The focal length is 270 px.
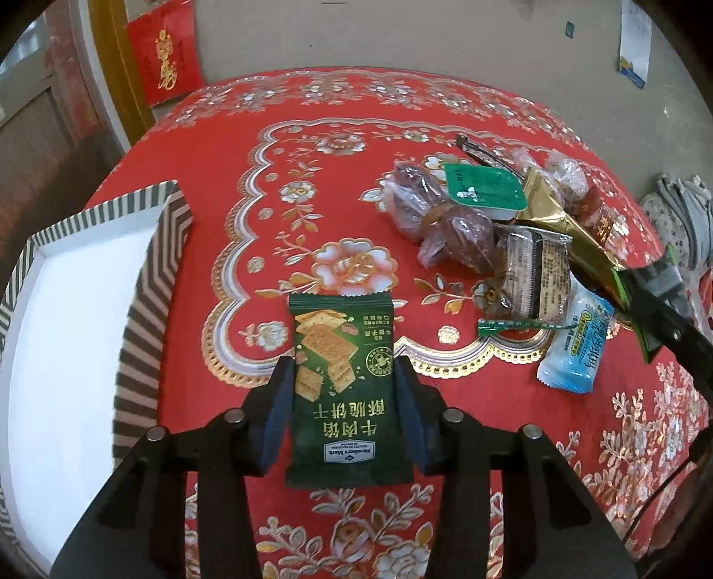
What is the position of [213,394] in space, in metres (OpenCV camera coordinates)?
(-0.065, 0.051, 0.121)

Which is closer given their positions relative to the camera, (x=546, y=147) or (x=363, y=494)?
(x=363, y=494)

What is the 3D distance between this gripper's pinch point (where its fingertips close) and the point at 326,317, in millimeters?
24

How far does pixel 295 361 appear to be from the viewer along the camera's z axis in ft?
0.398

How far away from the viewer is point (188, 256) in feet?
0.542

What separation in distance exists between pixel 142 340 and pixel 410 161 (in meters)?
0.243

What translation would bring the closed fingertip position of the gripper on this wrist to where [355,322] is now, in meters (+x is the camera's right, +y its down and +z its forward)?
(0.006, -0.021, 0.000)

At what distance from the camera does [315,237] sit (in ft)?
0.565

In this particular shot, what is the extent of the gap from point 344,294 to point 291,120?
0.788 feet

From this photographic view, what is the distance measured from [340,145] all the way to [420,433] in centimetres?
24.4

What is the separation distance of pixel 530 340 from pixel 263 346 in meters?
0.154

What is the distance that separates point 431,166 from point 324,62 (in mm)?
435

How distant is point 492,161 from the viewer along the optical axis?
0.522ft

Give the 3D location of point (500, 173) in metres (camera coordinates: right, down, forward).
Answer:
(0.106, -0.080, 0.151)

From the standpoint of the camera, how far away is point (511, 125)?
0.310 meters

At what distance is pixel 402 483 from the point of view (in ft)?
0.313

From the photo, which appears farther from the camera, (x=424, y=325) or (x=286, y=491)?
(x=424, y=325)

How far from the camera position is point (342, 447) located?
0.103 meters

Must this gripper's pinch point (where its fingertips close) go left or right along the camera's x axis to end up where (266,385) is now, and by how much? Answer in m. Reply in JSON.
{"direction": "left", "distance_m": 0.028}

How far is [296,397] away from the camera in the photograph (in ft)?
0.373

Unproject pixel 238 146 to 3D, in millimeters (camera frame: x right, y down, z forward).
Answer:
(-107, -149, 239)

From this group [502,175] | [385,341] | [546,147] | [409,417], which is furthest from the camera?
[546,147]

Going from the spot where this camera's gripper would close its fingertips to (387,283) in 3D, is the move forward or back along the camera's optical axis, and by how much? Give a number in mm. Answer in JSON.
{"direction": "forward", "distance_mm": 25}

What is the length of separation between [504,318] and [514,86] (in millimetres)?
676

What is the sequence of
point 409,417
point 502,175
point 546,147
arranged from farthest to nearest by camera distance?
point 546,147, point 502,175, point 409,417

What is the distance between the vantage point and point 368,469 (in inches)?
3.88

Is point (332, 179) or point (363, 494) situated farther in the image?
point (332, 179)
